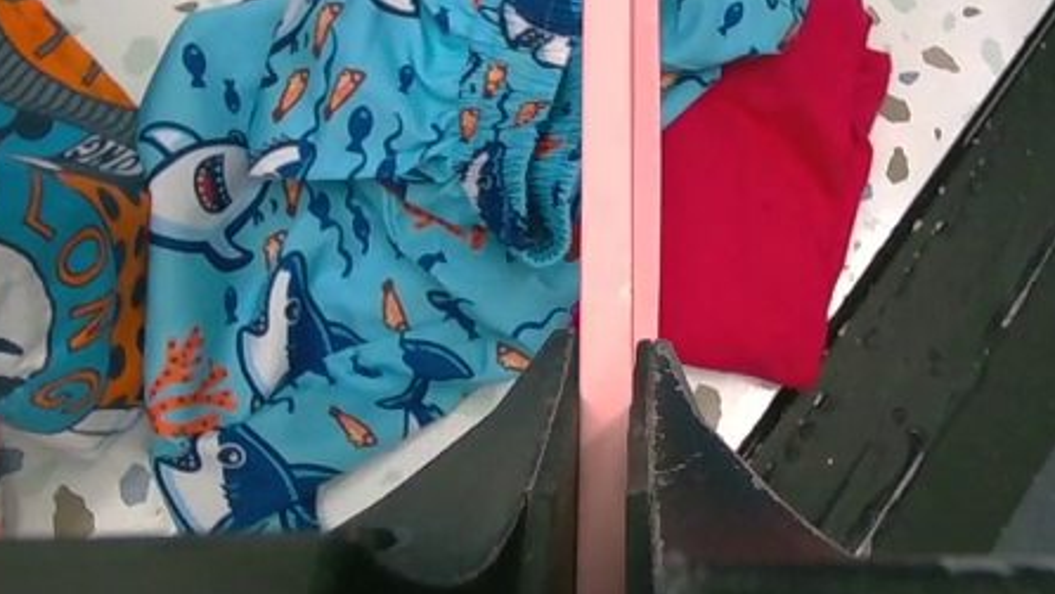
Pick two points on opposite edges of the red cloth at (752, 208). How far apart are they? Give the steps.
Actual size ≈ 15.9 cm
Edge pixels: (713, 367), (795, 36)
Size in pixels = √((795 − 713)² + (367 − 36)²) = 341 px
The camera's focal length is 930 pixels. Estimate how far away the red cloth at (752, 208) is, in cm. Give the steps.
Distance from the camera = focal length × actual size ÷ size in pixels = 930 × 15.9 ÷ 341 = 43.4 cm
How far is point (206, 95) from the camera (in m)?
0.365
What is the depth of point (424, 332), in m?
0.383
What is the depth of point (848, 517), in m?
0.404
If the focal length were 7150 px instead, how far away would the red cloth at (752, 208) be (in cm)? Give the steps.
Distance from the camera = focal length × actual size ÷ size in pixels = 7150 × 15.9 ÷ 341 = 333.4 cm
